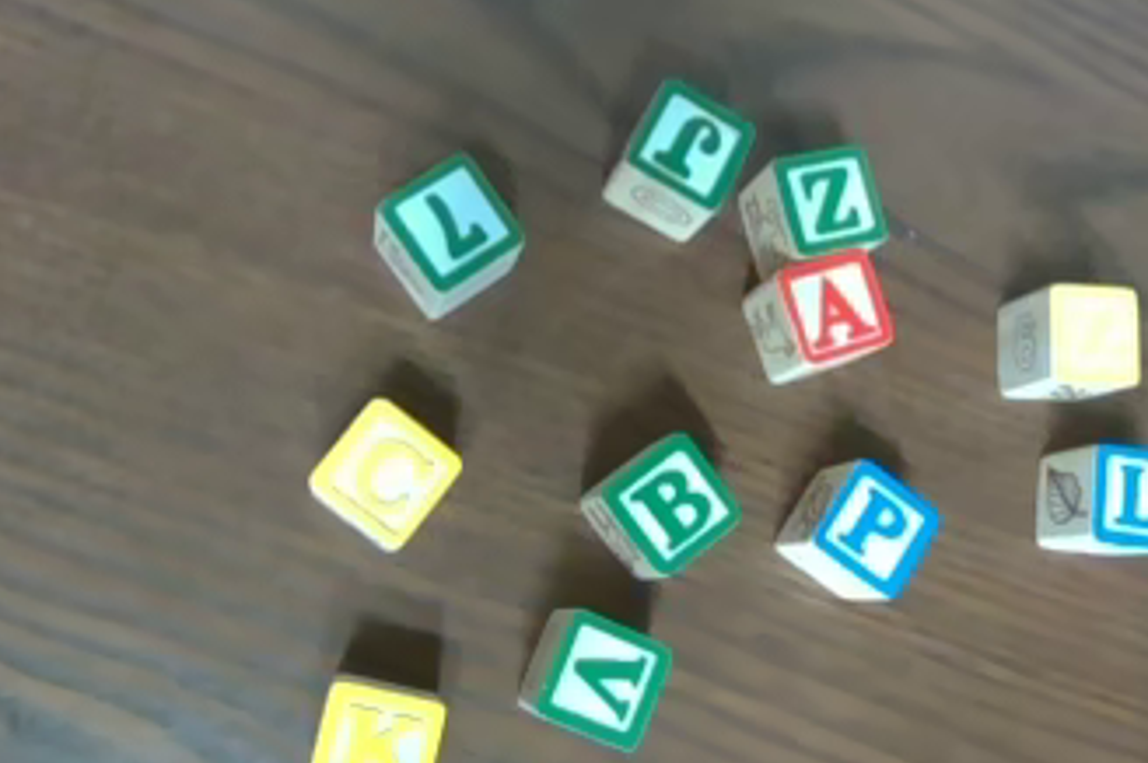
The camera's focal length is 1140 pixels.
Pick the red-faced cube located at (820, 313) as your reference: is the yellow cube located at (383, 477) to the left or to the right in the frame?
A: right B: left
B
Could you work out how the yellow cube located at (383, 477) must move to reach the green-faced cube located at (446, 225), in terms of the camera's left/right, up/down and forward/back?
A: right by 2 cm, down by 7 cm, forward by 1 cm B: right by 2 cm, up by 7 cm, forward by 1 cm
B
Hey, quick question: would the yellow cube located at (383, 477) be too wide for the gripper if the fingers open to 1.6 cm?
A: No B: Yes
B
